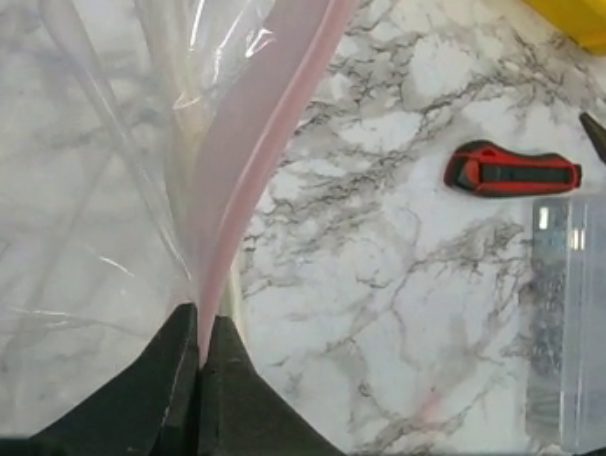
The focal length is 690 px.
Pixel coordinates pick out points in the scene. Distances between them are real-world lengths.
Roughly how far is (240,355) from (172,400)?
0.94 inches

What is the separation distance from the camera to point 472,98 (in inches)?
20.46

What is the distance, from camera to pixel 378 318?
0.460 meters

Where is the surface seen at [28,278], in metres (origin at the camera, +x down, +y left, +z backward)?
(0.024, 0.129, -0.310)

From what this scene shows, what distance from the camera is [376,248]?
18.02 inches

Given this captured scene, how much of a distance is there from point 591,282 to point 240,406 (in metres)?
0.537

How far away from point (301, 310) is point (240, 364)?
0.310m

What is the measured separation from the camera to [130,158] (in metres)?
0.343

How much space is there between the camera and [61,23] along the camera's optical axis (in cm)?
31.9

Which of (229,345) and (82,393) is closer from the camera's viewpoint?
(229,345)

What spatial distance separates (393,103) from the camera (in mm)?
466

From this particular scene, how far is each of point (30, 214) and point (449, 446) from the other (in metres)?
0.352

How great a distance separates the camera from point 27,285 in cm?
30.9

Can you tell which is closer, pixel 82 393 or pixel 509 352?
pixel 82 393

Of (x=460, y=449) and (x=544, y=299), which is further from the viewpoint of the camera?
(x=544, y=299)

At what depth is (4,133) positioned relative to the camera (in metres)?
0.302

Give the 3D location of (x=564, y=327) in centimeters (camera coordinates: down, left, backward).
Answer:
(7.8, -20.3, -55.5)
